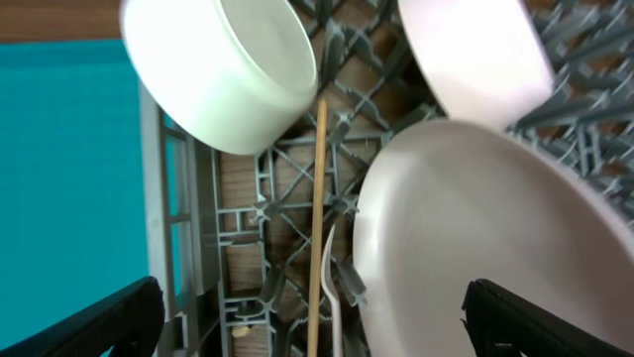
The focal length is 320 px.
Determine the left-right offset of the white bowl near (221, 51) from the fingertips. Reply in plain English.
4.3 cm left or so.

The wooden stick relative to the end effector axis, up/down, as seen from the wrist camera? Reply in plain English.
A correction of 1.5 cm up.

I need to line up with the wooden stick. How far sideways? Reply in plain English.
0.5 cm right, approximately.

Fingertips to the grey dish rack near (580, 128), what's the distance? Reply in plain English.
It measures 29.3 cm.

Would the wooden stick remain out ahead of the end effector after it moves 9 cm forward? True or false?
True

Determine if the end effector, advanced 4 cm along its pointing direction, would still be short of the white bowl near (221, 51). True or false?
True

